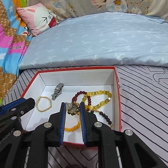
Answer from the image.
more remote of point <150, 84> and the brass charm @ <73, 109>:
Point <150, 84>.
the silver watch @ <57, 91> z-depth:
28.3 centimeters.
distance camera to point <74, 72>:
26.8 centimeters.
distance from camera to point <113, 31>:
49.9 centimeters.
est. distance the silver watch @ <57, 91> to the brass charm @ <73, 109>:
16.6 centimeters.
